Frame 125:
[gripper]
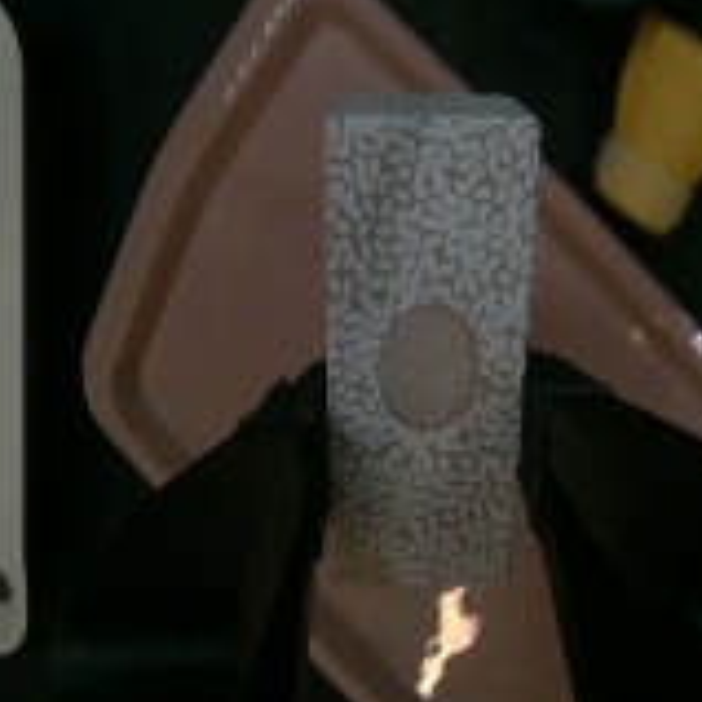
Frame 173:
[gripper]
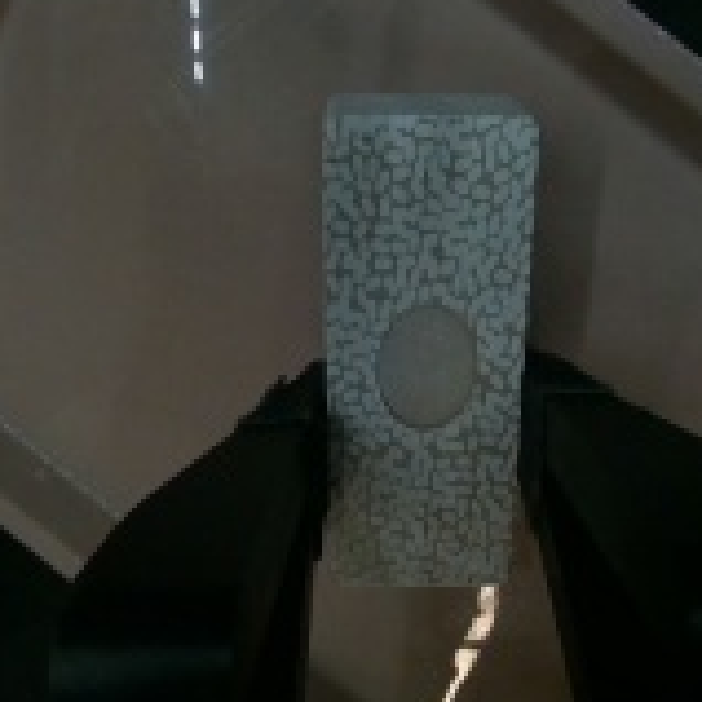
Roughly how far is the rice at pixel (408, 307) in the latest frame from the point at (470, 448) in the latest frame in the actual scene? 0.9 inches
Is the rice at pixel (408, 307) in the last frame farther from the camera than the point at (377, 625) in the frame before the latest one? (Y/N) N
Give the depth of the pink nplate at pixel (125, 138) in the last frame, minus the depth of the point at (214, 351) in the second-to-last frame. -3.6 inches
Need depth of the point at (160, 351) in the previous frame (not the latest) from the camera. 10.3 inches
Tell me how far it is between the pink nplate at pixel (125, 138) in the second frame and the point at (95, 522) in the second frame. 3.0 inches
